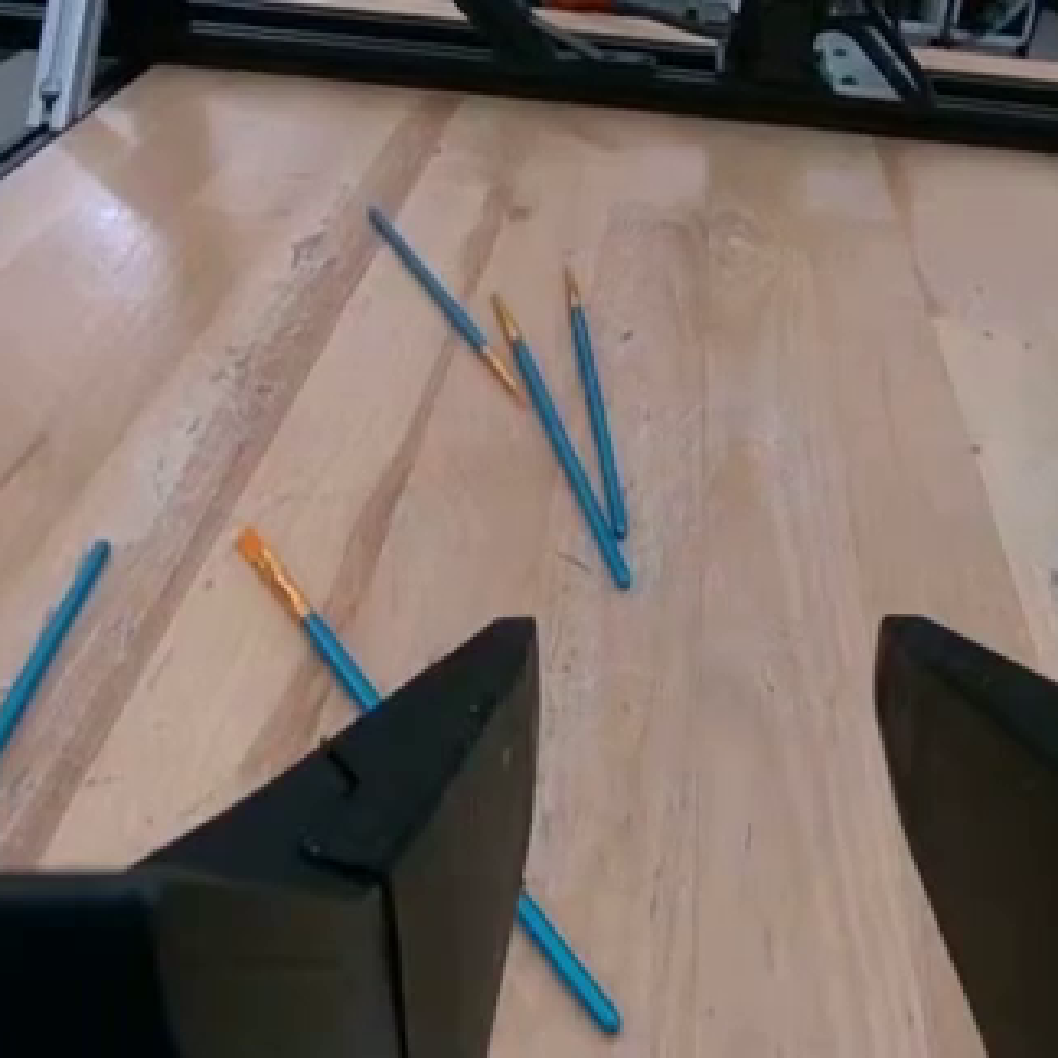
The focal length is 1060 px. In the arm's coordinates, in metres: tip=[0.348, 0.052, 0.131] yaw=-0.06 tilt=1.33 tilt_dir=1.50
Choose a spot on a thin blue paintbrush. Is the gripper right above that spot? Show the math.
Thin blue paintbrush: pixel (253, 546)
Spot straight below the gripper: below the image
Offset right in the image ≈ -0.108 m
Offset up in the image ≈ 0.159 m
Image right, in the arm's axes = (cos(yaw), sin(yaw)) = (cos(-0.06), sin(-0.06)) = (0.998, -0.060)
Image up, in the arm's axes = (-sin(yaw), cos(yaw)) = (0.060, 0.998)
Move = offset right · image right + offset up · image up = -0.108 · (0.998, -0.060) + 0.159 · (0.060, 0.998) = (-0.098, 0.165) m
New position = tip + move = (0.348, 0.052) + (-0.098, 0.165) = (0.250, 0.217) m
Distance to move = √((-0.098)² + 0.165²) = 0.192 m
Lined up (within 0.02 m)? 0.192 ≥ 0.02, so no
